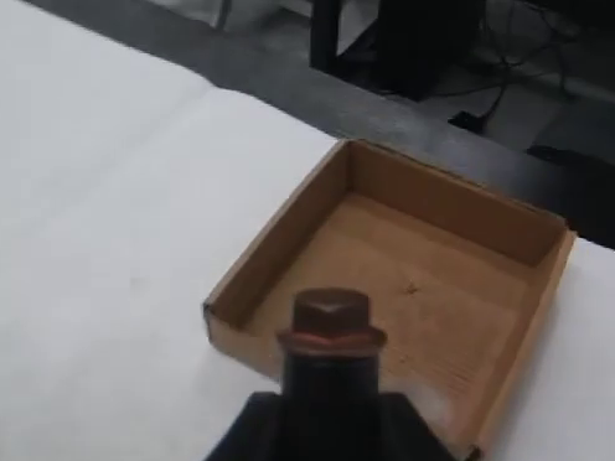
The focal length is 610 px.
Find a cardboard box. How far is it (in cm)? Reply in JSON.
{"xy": [415, 279], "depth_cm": 38.7}
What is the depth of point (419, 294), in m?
0.380
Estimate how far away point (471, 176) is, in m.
0.450
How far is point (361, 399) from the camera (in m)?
0.111
